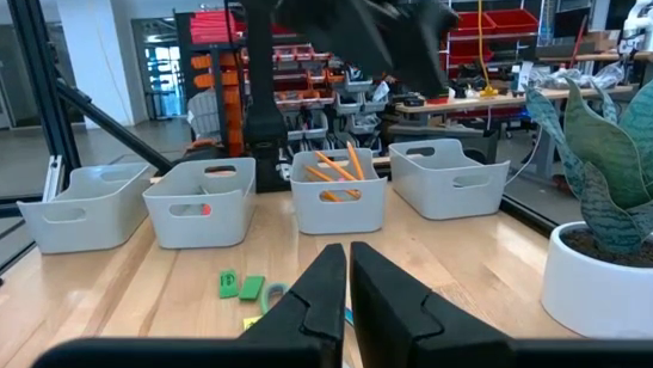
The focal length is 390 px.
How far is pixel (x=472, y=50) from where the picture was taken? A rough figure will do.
3.6m

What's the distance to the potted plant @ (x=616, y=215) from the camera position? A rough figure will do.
0.3m

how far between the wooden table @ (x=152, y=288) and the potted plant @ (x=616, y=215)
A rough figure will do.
0.5m

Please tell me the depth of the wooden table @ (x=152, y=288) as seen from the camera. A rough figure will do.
0.4m

